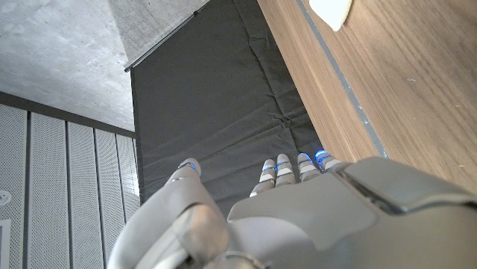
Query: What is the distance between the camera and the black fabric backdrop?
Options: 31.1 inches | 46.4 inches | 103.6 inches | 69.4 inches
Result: 31.1 inches
